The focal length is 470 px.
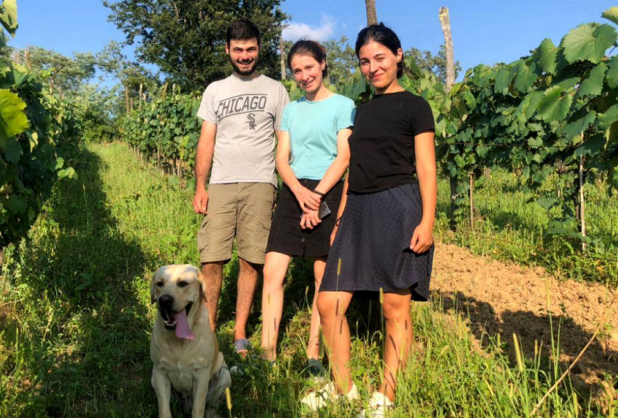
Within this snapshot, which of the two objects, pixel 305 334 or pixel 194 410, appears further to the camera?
pixel 305 334

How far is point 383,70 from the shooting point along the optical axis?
8.19ft

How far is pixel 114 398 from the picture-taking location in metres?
2.93

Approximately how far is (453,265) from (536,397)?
290 cm

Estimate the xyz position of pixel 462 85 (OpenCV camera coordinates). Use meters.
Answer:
(1.88, -1.51, 5.81)

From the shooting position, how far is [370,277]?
2469 mm

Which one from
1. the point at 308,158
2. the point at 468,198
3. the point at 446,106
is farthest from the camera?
the point at 468,198

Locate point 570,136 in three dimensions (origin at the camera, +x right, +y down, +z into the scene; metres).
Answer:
(0.96, -0.27, 1.76)

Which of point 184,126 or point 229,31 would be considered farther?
point 184,126

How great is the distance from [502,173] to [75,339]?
37.3 ft

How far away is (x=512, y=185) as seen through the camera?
10.5m

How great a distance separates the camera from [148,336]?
3630mm

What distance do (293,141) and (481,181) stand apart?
4.41m

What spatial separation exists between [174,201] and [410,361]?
20.5 ft

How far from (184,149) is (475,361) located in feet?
27.6

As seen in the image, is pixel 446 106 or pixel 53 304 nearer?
pixel 53 304

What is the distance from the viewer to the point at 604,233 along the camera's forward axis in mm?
5636

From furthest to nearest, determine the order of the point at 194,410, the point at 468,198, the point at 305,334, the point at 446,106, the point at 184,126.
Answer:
the point at 184,126 > the point at 468,198 > the point at 446,106 > the point at 305,334 > the point at 194,410

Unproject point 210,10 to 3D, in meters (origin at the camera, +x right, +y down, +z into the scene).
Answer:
(-6.72, -13.51, 31.91)

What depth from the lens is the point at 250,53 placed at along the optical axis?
3345mm

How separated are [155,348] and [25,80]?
3.01 m

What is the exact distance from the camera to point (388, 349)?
2494 millimetres

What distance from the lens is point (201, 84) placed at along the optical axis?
107 feet
